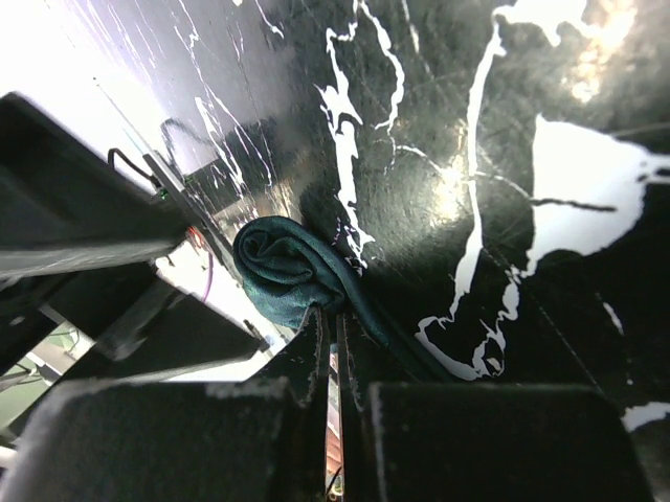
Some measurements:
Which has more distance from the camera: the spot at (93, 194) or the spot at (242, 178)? The spot at (242, 178)
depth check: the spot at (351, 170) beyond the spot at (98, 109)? No
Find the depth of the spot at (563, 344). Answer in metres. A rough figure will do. 0.06 metres
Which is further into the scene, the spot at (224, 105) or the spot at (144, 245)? The spot at (224, 105)
